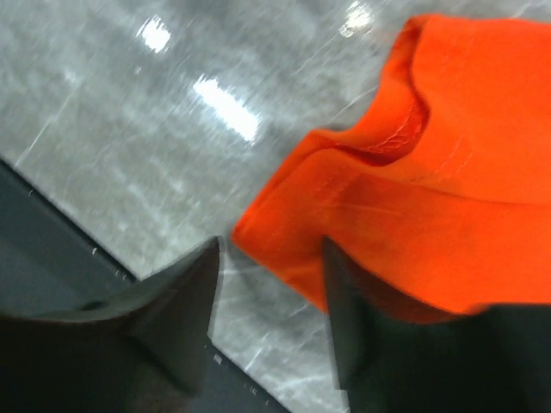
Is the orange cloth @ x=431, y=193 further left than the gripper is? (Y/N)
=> N
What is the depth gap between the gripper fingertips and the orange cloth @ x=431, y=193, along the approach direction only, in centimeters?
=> 0.7 centimeters
